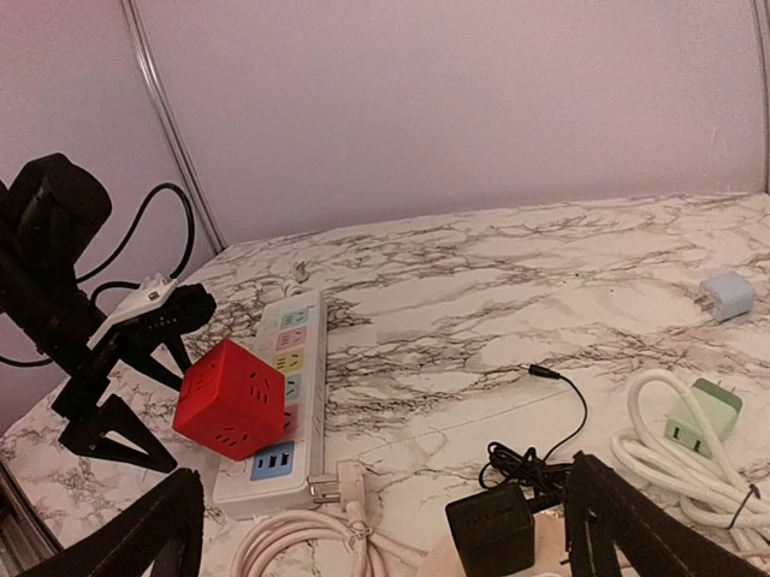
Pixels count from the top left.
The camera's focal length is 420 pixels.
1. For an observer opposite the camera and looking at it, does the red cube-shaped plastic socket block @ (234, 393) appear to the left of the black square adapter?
no
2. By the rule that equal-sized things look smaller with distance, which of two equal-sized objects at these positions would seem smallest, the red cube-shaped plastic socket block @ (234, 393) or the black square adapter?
the red cube-shaped plastic socket block
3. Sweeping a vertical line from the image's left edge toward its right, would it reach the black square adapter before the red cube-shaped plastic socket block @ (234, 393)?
no
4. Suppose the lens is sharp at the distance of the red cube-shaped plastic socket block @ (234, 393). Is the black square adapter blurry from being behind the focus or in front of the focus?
in front of the focus
